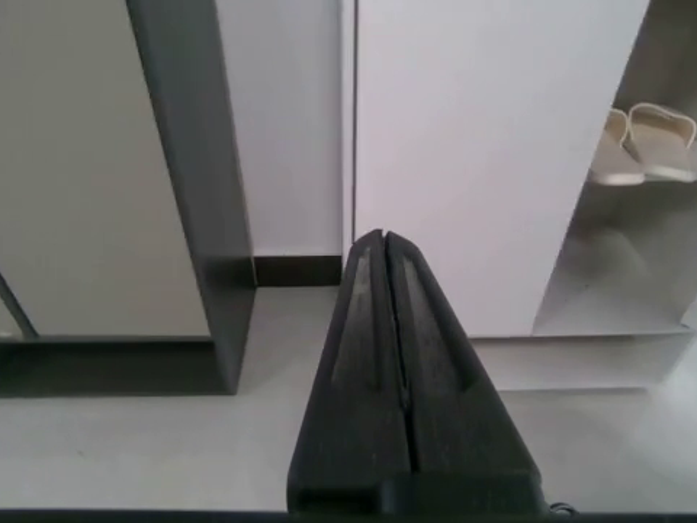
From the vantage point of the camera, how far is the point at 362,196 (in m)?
0.567

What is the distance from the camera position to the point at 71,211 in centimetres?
56.8

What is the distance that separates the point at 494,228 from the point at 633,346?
0.428 meters

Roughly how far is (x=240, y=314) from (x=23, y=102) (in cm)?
47.3

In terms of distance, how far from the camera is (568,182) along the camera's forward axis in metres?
0.558

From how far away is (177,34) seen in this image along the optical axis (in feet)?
1.759

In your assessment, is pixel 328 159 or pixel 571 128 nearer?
pixel 571 128

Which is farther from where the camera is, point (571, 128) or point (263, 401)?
point (263, 401)

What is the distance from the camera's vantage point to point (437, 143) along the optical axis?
1.726ft

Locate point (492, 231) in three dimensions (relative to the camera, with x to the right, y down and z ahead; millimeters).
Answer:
(181, -37, 600)

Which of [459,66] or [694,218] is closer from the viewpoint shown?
[459,66]

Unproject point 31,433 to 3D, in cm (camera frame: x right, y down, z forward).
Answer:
(-50.9, 27.6, 74.9)

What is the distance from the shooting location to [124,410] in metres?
0.783

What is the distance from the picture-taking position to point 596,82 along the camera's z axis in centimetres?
48.9

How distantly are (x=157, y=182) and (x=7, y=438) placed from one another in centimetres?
52.9

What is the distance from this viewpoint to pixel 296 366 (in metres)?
0.862

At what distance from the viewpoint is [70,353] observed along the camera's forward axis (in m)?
0.830

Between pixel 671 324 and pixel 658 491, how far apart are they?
0.813 feet

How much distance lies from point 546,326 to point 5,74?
758mm

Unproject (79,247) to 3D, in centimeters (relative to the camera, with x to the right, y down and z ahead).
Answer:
(-34.3, -1.8, 60.0)

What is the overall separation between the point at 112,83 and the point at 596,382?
2.715 ft
